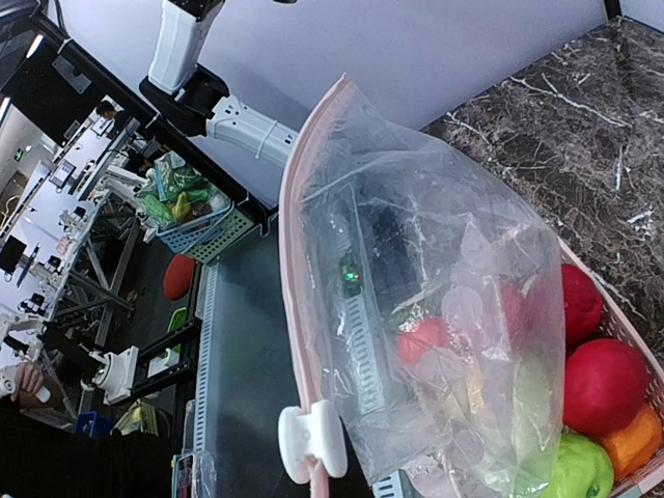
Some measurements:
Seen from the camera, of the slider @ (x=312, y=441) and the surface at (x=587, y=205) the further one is the surface at (x=587, y=205).
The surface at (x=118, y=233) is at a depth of 365 cm.
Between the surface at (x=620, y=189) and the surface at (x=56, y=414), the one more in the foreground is the surface at (x=620, y=189).
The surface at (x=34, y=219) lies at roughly 289 cm from the camera.
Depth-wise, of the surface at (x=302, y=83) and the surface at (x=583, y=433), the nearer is the surface at (x=583, y=433).
